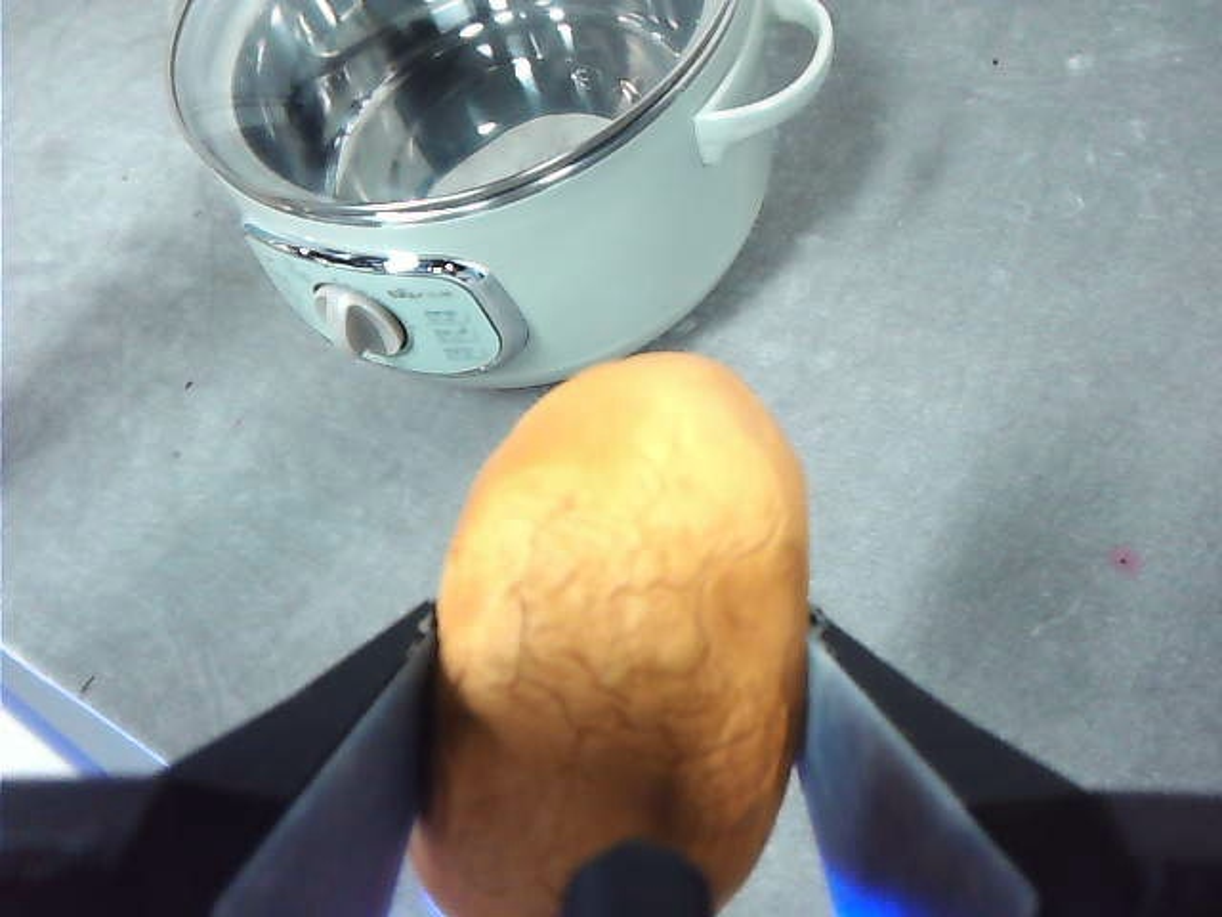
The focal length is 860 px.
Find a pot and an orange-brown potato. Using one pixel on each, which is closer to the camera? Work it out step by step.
Pot: at (573, 268), depth ≈ 33.6 cm
Orange-brown potato: at (621, 574), depth ≈ 9.7 cm
Depths: 9.7 < 33.6
Closer to the camera: orange-brown potato
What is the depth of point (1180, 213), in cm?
39.9
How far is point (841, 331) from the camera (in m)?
0.406
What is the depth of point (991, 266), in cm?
40.6
